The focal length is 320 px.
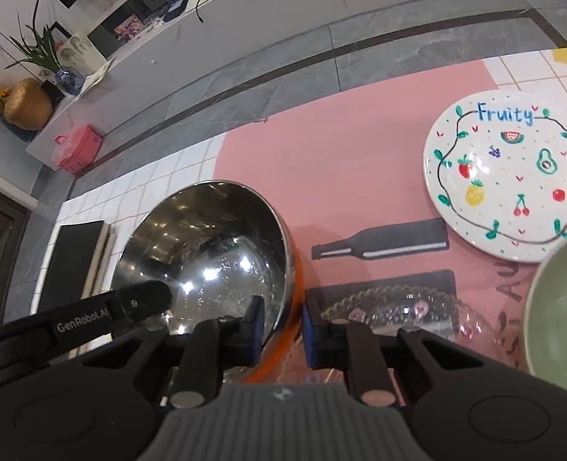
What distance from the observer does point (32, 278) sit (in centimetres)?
142.5

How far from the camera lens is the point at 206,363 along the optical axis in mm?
70

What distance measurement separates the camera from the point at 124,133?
1.45 meters

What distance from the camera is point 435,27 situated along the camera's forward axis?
2.678 ft

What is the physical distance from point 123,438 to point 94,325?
96 mm

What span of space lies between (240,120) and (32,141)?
1619mm

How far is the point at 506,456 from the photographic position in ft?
0.11

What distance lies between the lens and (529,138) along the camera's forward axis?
18.4 centimetres

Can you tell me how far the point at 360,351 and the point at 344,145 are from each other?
221 mm

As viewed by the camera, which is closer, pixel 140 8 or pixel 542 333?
pixel 542 333

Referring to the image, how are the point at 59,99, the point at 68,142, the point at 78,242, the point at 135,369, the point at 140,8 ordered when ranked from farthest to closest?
the point at 59,99 > the point at 68,142 > the point at 140,8 > the point at 78,242 > the point at 135,369

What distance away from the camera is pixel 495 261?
0.17m

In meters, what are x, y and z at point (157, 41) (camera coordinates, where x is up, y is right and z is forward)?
(0.780, -0.524, 1.106)

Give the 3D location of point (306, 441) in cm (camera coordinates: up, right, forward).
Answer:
(-3.5, 0.4, 4.5)

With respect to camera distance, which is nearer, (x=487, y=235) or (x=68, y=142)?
(x=487, y=235)

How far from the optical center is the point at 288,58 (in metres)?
1.07

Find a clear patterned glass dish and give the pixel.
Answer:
[398, 309]

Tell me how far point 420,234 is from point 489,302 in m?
0.07
